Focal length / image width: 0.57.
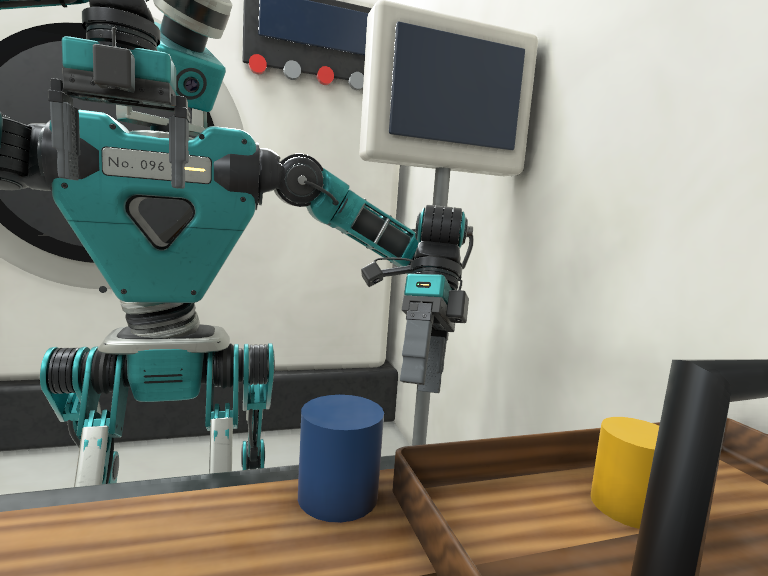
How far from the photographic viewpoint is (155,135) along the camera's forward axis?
0.71m

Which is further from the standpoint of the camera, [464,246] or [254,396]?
[464,246]

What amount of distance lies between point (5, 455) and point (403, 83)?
205.9 centimetres

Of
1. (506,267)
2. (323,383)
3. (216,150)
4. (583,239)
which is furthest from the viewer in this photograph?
(323,383)

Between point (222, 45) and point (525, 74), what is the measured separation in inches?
49.79

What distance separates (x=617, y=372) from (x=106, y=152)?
1.04 meters

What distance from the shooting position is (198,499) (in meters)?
0.43

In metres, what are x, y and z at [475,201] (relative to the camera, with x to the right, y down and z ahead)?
(0.317, -0.300, 1.554)

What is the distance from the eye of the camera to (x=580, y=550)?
395 mm

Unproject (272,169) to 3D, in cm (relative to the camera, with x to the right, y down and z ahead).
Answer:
(-19.0, -20.2, 76.3)

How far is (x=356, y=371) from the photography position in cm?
221.5

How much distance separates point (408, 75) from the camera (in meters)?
1.09

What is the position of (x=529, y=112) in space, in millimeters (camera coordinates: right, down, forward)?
(398, -481, 1226)

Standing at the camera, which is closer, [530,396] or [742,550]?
[742,550]

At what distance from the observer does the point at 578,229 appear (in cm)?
107.8

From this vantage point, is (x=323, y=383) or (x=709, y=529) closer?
(x=709, y=529)

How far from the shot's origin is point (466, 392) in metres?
1.59

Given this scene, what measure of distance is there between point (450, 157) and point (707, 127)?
21.89 inches

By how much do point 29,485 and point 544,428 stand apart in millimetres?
1781

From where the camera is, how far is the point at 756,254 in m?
0.71

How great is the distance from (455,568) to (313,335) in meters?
1.84

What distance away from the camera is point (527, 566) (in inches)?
14.64

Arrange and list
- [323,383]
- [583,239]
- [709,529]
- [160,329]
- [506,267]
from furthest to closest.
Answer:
1. [323,383]
2. [506,267]
3. [583,239]
4. [160,329]
5. [709,529]
